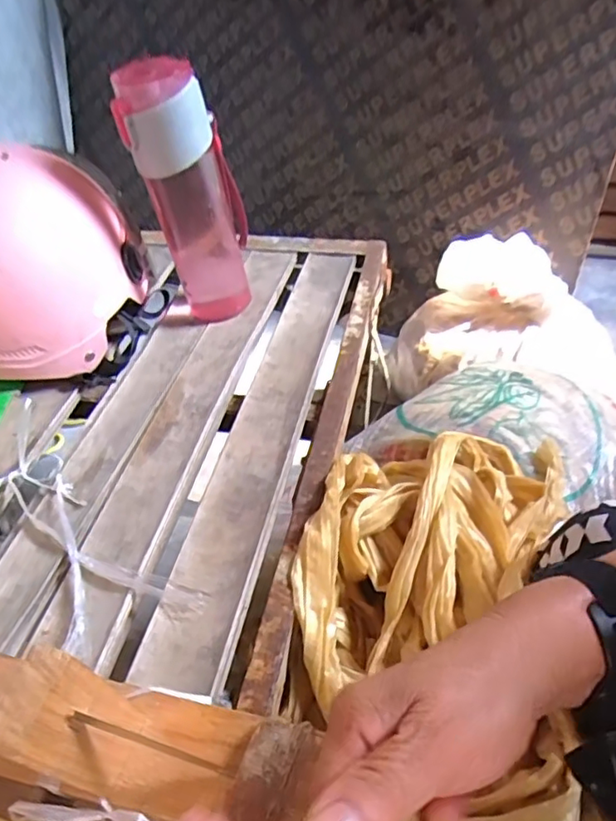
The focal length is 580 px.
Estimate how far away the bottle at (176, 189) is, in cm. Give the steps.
Edges: (137, 58), (238, 315)
Actual span: about 26.1 cm
Span in pixels = sqrt((238 - 137)^2 + (315 - 58)^2) = 276 px
Depth = focal length * actual span / span in pixels = 580 * 26.1 / 276 = 54.8 cm
